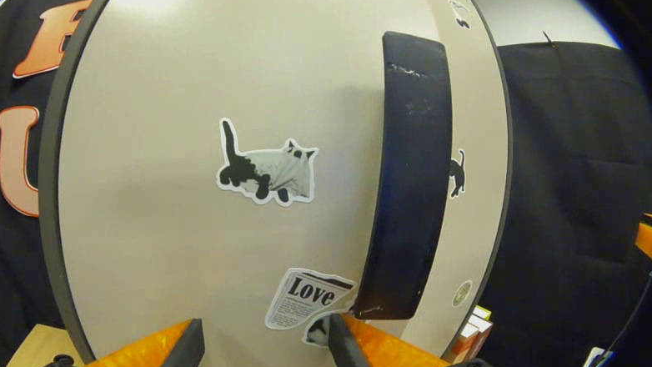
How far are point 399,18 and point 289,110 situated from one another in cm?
11.7

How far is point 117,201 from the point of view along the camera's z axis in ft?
0.34

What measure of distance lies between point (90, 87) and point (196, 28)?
68 mm

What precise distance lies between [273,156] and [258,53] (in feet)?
0.21

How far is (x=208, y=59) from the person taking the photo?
0.377ft

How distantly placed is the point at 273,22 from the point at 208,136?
0.276ft

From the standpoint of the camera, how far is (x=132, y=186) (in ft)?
0.35

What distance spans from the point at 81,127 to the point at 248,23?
0.365 feet

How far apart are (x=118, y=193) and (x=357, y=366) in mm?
150

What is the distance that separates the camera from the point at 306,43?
0.13m

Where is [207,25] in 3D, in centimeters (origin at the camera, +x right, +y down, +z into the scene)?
(-5.8, -10.1, 11.2)

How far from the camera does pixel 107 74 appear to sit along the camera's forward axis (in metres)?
0.09

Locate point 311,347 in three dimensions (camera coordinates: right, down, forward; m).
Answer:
(-0.003, 0.126, 0.151)

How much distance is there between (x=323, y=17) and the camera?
13.4 cm

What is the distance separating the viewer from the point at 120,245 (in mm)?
104

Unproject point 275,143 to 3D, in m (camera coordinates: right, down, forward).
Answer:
(-0.025, -0.023, 0.130)

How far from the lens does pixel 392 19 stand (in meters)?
0.15

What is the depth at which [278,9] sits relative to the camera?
0.12 m
